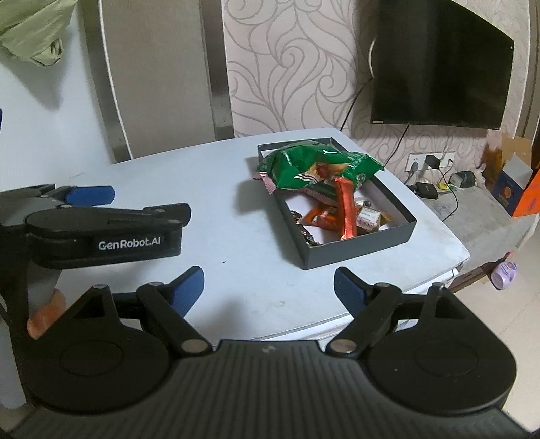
- please estimate depth for the wall socket at pixel column 417, row 158
Answer in millimeters. Answer in a sentence.
- Measured from the camera, the wall socket at pixel column 417, row 158 is 967 mm away.
- please estimate depth for the flat black television at pixel column 442, row 63
Answer in millimeters. Answer in a sentence.
- Measured from the camera, the flat black television at pixel column 442, row 63 is 626 mm away.
- please estimate depth for the snack box at pixel column 357, row 248
Answer in millimeters. Answer in a sentence.
- Measured from the camera, the snack box at pixel column 357, row 248 is 311 mm away.
- please estimate depth for the spot at pixel column 419, row 177
Answer in millimeters. Answer in a sentence.
- Measured from the camera, the spot at pixel column 419, row 177 is 1039 mm away.
- please estimate depth for the spot at pixel column 263, row 360
Answer in millimeters. Answer in a sentence.
- Measured from the camera, the spot at pixel column 263, row 360 is 51 mm away.
- please estimate depth for the spot at pixel column 143, row 254
Answer in millimeters. Answer in a sentence.
- Measured from the camera, the spot at pixel column 143, row 254 is 115 mm away.
